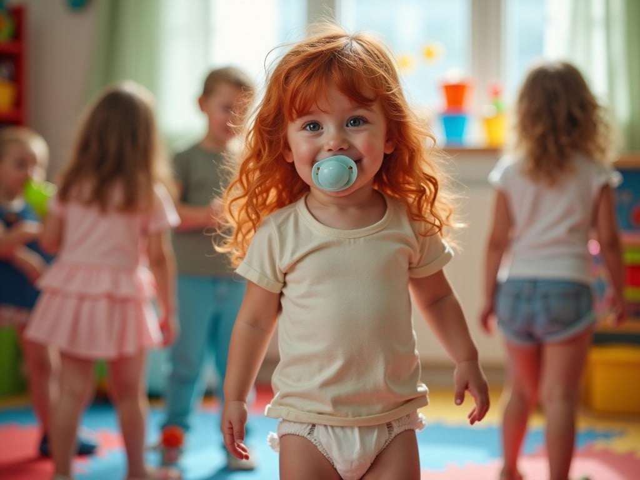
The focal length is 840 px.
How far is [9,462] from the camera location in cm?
238

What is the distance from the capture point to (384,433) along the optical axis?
1.21 m

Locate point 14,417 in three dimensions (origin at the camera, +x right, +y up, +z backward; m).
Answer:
(-1.06, -0.62, -2.92)

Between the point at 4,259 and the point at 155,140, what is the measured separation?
2.39 feet

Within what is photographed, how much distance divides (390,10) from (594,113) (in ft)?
5.64

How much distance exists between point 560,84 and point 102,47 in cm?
206

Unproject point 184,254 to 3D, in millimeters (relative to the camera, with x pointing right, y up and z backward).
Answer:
(-373, -41, -2320)

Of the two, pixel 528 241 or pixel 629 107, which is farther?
pixel 629 107

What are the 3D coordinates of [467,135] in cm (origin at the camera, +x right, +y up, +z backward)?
(63, 44, -356)

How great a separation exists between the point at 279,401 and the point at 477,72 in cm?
255

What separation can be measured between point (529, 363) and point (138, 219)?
3.32 ft

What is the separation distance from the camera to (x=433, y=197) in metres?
1.34

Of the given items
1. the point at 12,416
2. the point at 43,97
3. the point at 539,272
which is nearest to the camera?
the point at 539,272

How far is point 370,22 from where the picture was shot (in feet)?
11.6

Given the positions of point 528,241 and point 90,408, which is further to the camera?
point 90,408

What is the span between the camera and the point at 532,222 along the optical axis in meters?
2.01

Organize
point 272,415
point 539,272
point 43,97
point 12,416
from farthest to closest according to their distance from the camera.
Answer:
point 43,97
point 12,416
point 539,272
point 272,415

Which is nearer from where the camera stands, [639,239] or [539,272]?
[539,272]

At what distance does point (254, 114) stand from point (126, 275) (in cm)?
86

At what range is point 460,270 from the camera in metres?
3.23

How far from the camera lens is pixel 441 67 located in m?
3.56

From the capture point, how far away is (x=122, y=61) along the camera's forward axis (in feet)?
11.1

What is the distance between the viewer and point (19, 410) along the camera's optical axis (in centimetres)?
302
